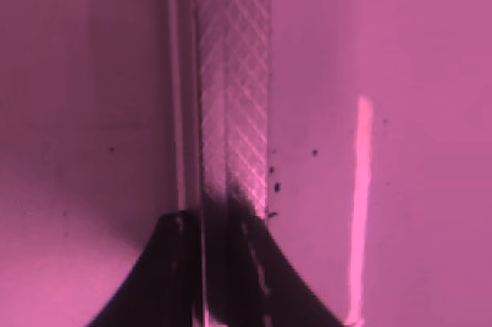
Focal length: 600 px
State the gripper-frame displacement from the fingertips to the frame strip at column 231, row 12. 5 mm to the right, 49 mm up and 5 mm forward in the hand's frame.
